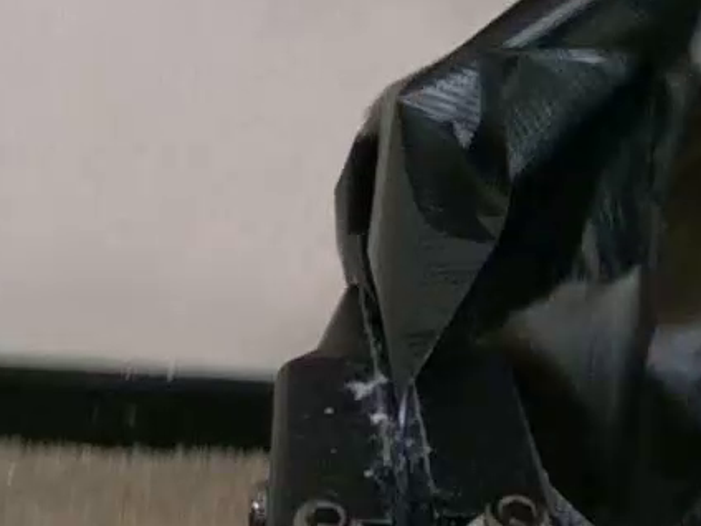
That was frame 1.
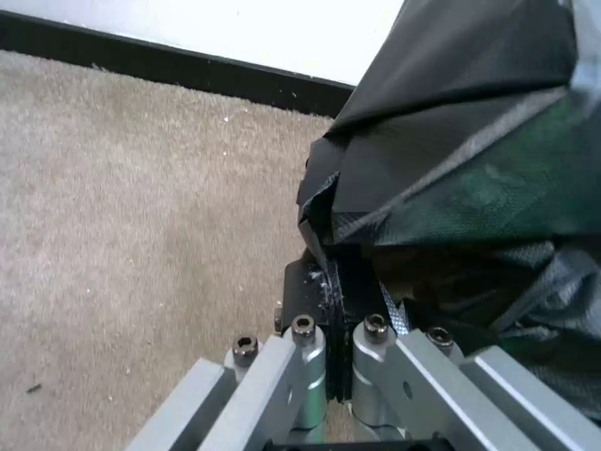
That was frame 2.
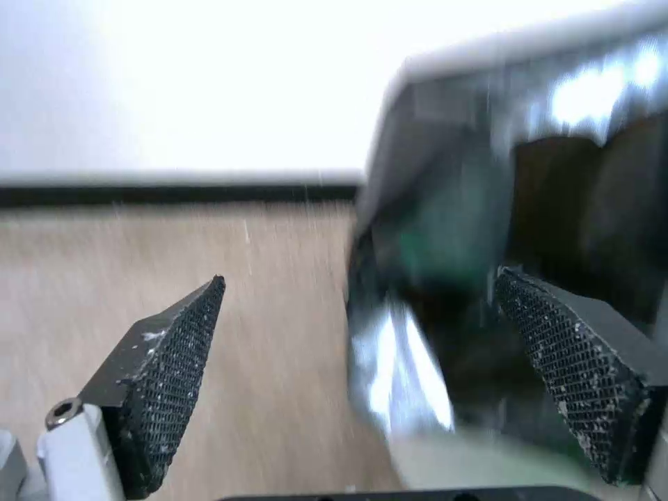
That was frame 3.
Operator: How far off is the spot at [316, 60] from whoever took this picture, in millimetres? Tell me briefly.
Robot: It's roughly 525 mm from the lens.
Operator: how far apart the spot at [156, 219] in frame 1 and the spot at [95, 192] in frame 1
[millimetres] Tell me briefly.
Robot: approx 40 mm
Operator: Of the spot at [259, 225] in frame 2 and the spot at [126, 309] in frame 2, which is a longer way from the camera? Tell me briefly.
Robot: The spot at [259, 225] in frame 2 is deeper.
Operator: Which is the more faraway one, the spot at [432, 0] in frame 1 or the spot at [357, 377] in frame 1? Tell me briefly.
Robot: the spot at [432, 0] in frame 1
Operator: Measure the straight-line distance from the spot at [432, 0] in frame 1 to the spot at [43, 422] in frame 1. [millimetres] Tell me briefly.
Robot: My estimate is 335 mm.
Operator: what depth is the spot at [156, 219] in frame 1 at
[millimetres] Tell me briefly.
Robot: Maybe 511 mm.
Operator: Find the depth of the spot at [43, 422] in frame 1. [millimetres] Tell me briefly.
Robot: Close to 549 mm.
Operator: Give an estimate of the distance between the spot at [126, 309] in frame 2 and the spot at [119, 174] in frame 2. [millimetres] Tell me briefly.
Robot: About 161 mm.
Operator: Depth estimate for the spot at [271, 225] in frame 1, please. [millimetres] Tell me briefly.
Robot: About 528 mm from the camera.
